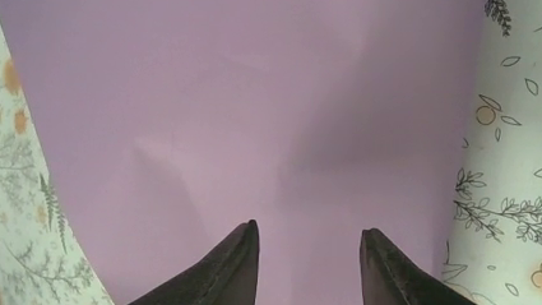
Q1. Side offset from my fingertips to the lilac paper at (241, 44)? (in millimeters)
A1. left by 31 mm

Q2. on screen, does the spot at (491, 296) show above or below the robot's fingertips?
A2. below

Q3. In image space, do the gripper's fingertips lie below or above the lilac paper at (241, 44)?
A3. below

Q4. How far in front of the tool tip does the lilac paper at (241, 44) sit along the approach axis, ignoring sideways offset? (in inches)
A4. 4.3 in

